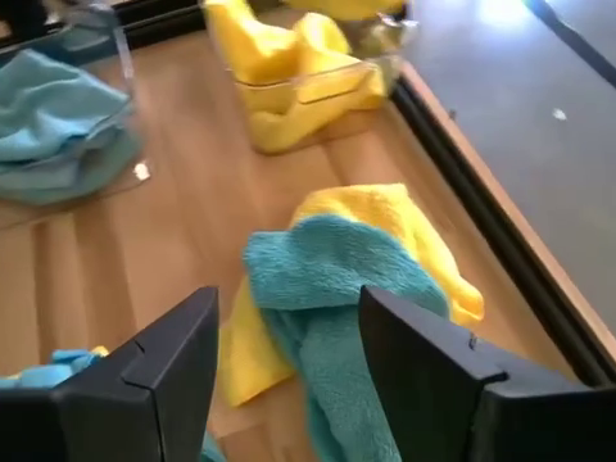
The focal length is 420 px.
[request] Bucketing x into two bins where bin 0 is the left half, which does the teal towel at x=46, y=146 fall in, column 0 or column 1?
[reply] column 0
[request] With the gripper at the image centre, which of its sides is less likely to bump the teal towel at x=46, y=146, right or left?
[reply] right
